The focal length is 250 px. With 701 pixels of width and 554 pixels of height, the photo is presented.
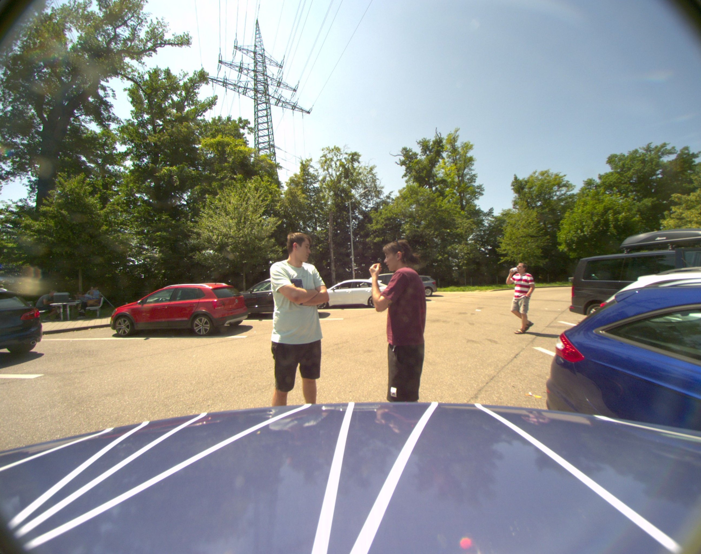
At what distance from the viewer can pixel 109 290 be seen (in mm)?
18772

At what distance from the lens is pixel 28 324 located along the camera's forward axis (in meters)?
5.45

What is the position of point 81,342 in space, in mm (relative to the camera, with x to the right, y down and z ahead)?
(-7861, 1822, 7150)

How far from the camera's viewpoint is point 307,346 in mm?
2123

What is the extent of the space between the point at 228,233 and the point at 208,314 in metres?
9.54

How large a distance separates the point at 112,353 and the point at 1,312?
233cm

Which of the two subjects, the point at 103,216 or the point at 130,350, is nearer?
the point at 130,350

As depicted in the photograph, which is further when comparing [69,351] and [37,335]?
[69,351]

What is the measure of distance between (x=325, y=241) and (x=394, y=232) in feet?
30.6

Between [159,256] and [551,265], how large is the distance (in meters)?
47.6

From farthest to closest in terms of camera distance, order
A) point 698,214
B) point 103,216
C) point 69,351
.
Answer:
point 698,214 → point 103,216 → point 69,351

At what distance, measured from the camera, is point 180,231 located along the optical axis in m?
21.1

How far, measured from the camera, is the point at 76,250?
11.9 m

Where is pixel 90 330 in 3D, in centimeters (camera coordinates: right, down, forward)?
(-891, 174, 838)

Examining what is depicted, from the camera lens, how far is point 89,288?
668 inches

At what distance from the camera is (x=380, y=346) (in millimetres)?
1962

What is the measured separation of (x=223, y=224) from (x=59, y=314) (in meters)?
9.30

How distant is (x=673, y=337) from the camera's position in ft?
4.26

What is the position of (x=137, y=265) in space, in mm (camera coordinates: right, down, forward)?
(-17437, -1176, 19995)

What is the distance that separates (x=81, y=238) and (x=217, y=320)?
10166mm

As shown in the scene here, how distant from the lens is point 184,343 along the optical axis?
675 cm

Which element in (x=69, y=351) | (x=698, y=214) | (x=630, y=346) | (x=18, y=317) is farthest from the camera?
(x=698, y=214)

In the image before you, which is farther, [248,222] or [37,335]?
[248,222]
